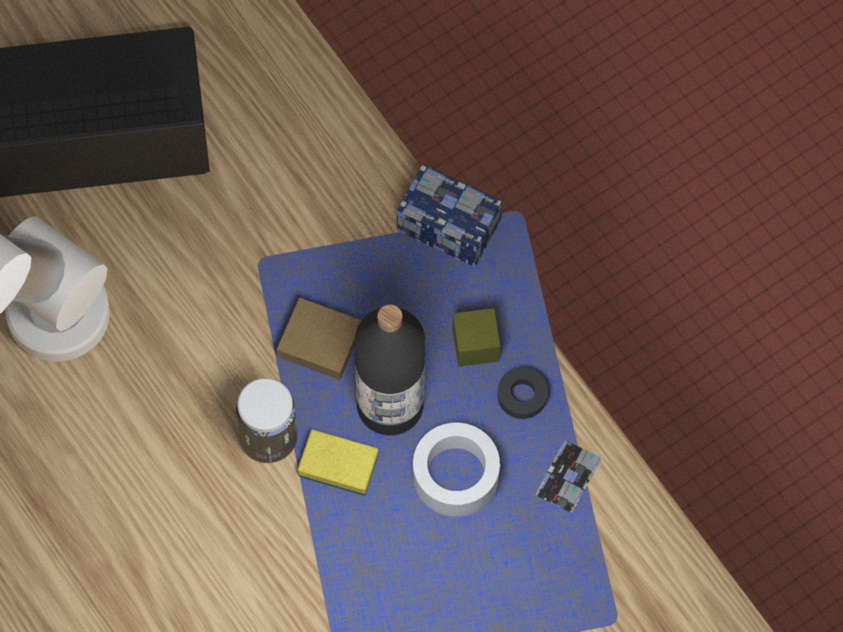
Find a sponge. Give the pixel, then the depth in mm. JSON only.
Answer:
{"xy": [338, 462], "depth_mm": 4165}

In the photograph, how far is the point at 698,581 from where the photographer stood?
4137mm

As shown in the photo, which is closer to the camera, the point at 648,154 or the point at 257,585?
the point at 257,585

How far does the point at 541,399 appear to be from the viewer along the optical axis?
4.207 metres

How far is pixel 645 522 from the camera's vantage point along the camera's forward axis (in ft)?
13.667

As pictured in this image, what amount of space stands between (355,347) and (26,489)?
50.0cm

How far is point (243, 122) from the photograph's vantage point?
4.375 meters

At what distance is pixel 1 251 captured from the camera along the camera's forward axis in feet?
12.558

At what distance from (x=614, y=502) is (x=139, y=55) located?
903mm

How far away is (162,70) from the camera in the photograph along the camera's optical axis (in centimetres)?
439.0

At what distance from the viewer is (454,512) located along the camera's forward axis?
4.154 meters

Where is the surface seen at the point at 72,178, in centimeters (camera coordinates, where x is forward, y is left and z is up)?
(428.8, 46.6, 18.4)

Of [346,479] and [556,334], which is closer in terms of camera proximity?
[346,479]

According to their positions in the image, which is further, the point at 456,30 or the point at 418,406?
the point at 456,30

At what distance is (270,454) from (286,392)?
0.107 m

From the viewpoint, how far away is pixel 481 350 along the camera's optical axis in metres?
4.201

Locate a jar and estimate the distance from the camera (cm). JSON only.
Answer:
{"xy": [266, 420], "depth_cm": 407.6}

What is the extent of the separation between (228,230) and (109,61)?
29.9cm

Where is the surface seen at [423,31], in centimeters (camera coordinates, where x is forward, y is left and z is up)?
(512.4, -0.4, 45.3)
